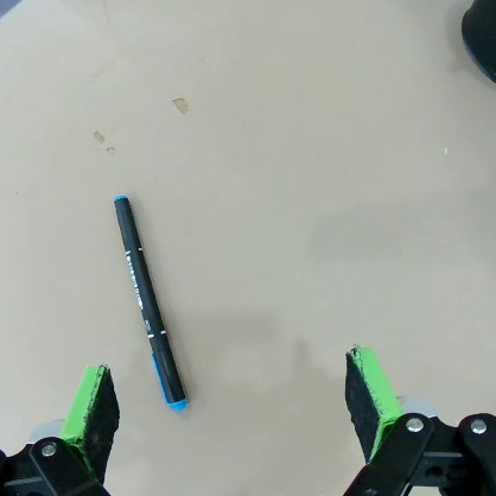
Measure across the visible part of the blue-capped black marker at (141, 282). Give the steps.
Actual span ≈ 13.0 cm
Edge pixels: (117, 197), (178, 409)
Span in pixels = sqrt((178 - 117)^2 + (409 - 197)^2) = 221 px
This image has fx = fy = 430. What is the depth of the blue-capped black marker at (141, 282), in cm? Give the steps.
Distance = focal length * actual span / span in pixels = 430 * 13.0 / 221 = 25.3 cm
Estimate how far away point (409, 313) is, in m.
0.227
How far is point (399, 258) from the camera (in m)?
0.232
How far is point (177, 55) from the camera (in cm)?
26.8
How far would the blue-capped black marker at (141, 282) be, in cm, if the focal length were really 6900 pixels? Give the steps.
Distance = focal length * actual span / span in pixels = 6900 * 13.0 / 221 = 405.9 cm
